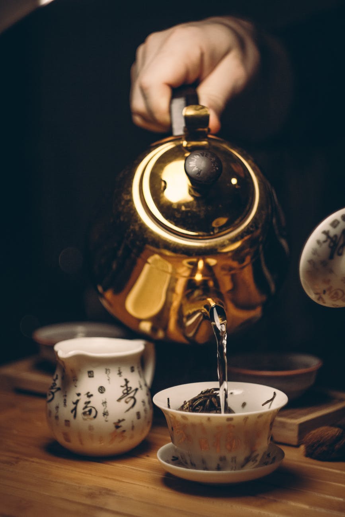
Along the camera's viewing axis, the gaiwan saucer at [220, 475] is 0.614 meters out.
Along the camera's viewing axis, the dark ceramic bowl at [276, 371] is 0.760 meters out.
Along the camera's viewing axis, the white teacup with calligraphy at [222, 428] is 0.612 meters out.
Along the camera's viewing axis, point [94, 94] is 1.016 meters out.
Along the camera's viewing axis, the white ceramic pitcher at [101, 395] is 0.682 meters out.
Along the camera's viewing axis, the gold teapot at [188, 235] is 0.695 meters out.
